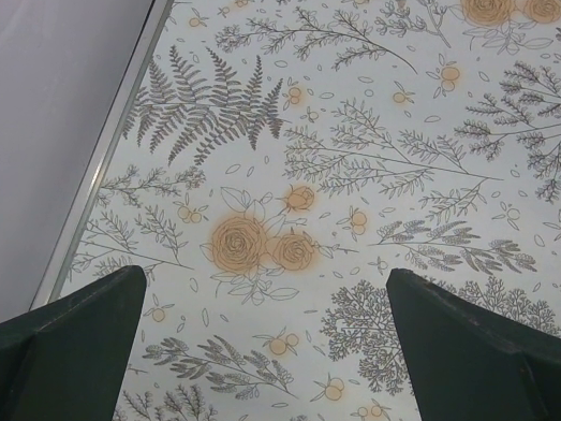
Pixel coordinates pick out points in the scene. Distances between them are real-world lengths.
> Distance from point 76,372 to point 39,81?
269 millimetres
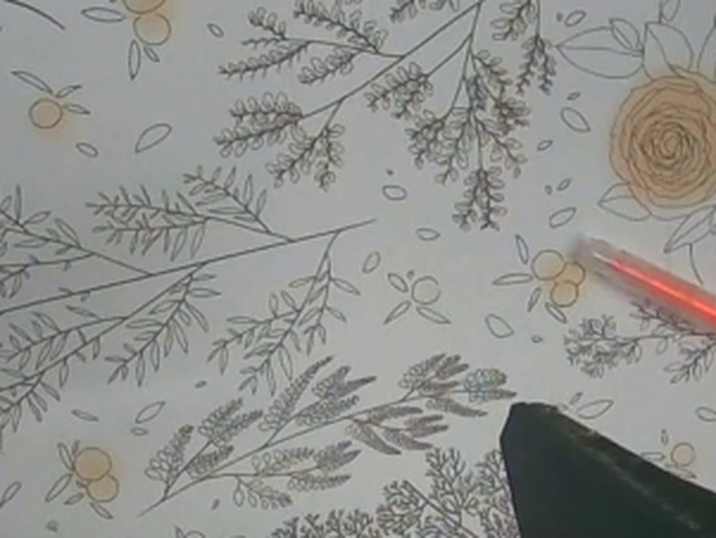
> Distance from point 67,296 to point 143,422?
41 millimetres
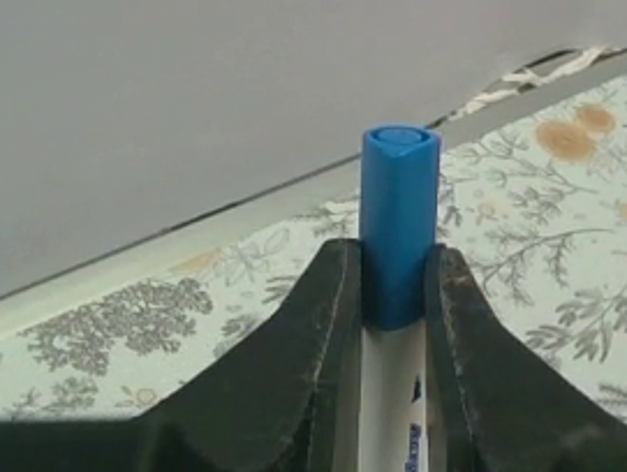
> Distance from point 563,5 to point 609,325?
249 millimetres
